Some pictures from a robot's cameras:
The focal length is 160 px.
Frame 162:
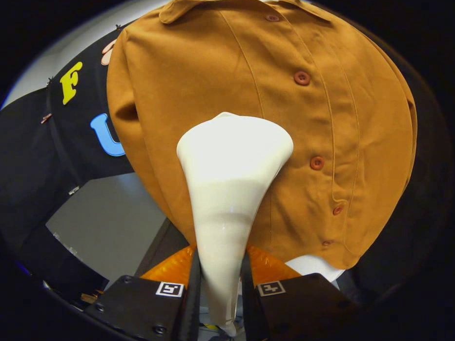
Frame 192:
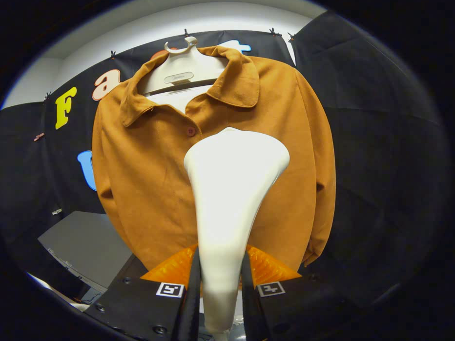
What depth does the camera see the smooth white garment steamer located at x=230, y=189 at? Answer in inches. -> 4.6in
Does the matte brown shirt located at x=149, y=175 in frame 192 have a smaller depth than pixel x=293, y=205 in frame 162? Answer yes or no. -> No
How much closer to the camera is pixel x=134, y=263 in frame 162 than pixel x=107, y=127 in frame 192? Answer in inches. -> 3.1in
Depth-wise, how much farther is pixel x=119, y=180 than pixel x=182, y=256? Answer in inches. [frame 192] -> 4.8in
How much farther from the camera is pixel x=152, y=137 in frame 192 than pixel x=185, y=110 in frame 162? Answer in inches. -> 2.6in
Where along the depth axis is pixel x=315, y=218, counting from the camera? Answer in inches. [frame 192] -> 9.6in
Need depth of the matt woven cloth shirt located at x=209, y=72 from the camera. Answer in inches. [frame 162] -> 5.0in
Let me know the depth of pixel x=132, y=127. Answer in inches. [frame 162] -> 6.3in
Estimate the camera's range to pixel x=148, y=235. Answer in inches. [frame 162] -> 6.9in
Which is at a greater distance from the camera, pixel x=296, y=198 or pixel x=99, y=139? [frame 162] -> Pixel x=99, y=139
